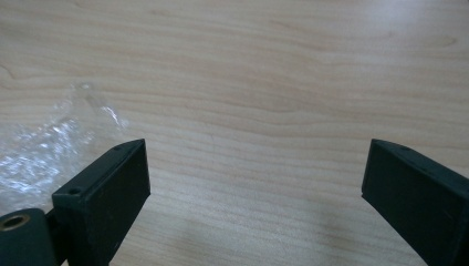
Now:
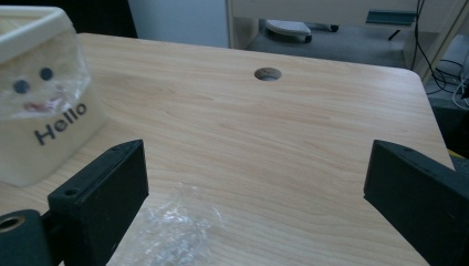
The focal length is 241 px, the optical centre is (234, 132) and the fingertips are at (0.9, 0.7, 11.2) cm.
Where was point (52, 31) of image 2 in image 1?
out of view
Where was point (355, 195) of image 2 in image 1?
[340, 82]
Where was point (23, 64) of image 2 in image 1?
out of view
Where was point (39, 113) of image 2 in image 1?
out of view
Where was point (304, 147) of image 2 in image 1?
[269, 28]
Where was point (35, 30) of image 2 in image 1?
out of view
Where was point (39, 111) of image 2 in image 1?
out of view
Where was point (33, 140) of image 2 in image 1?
out of view
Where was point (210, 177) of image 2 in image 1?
[128, 78]
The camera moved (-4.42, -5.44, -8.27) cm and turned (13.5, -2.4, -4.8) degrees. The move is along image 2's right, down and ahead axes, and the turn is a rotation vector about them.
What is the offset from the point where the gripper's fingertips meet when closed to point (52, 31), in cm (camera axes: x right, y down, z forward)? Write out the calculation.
Match in image 1: out of view, so can't triangulate
Estimated depth: about 25.0 cm
Right of the camera: about -19.0 cm
Down from the camera: about -10.6 cm
Offset = (right, down, depth) - fingertips = (-19.0, -10.6, 25.0) - (0.9, 0.7, 11.2) = (-19.9, -11.3, 13.8) cm
Between the fingers? no
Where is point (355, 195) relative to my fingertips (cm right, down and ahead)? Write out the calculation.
Match in image 1: (340, 82)
Lens distortion: small
Without the rotation = (340, 82) rotated by (-13.5, 2.4, 4.8) degrees = (352, 148)
Disparity in y = 148 - 195 = -47 px
Pixels from centre = 148 - 132 = 16 px
Depth = (focal length * move down - pixels from centre * move ahead) / disparity = (241 * (-5.44) - 16 * (-8.27)) / (-47) = (-1311.04 - (-132.32)) / (-47) = -1178.72 / (-47) = 25.1 cm
Right of the camera = (x - centre x) * depth / focal length = (355 - 234) * 25.1 / 241 = 12.6 cm
Down from the camera = (y - centre y) * depth / focal length = (195 - 132) * 25.1 / 241 = 6.6 cm
Offset = (right, down, depth) - fingertips = (12.6, 6.6, 25.1) - (0.9, 0.7, 11.2) = (11.7, 5.9, 13.9) cm
Between the fingers? no
